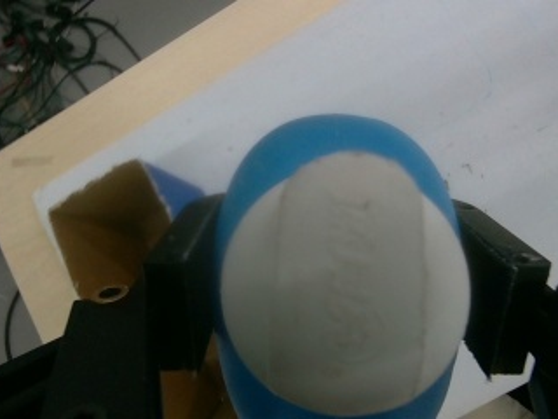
How far apart are the spot at pixel (520, 271) and the spot at pixel (361, 39) in real space, point to point? A rough figure will do.
=> 465 millimeters.
Distance between the spot at pixel (60, 187) and the spot at pixel (394, 236) please
A rough figure will do.
=> 565 millimeters.
Find the depth of the spot at pixel (520, 271). A rough figure will do.
=> 71 millimeters.
Am I right that the spot at pixel (394, 236) is closer to the camera than the spot at pixel (206, 159), or not? Write 1 for yes and 0 for no.
=> 1
How much extra depth does the spot at pixel (361, 39) have over the spot at pixel (543, 302)? A rough figure will do.
=> 400 millimeters.
camera to the spot at pixel (452, 65) distance pls
A rough figure will do.
=> 453 millimeters.
Find the distance between the spot at pixel (60, 187) and the camera. A rough figure will do.
=> 528 millimeters.
